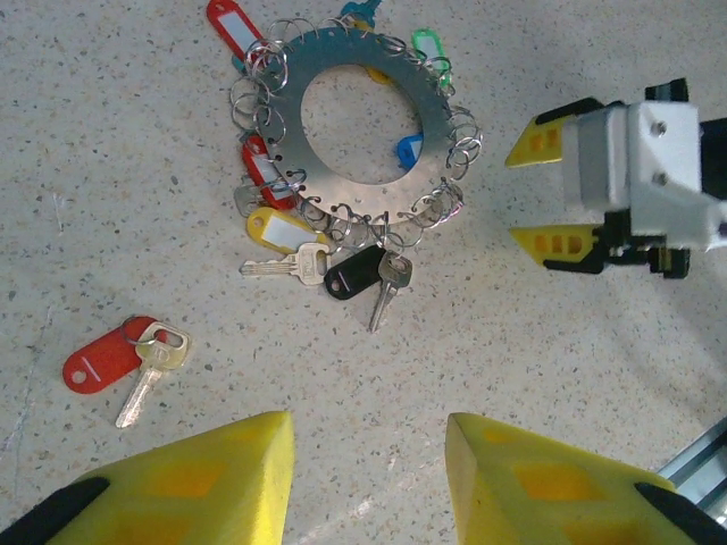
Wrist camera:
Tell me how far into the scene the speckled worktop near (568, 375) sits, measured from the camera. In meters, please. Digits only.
0.323

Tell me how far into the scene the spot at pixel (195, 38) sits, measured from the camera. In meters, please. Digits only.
0.268

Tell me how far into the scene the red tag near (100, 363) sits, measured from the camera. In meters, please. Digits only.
0.213

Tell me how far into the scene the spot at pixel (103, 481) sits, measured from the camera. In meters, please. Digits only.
0.063

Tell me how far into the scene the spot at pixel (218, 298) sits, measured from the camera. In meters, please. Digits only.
0.242

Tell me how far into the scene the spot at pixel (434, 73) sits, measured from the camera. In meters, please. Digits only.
0.328

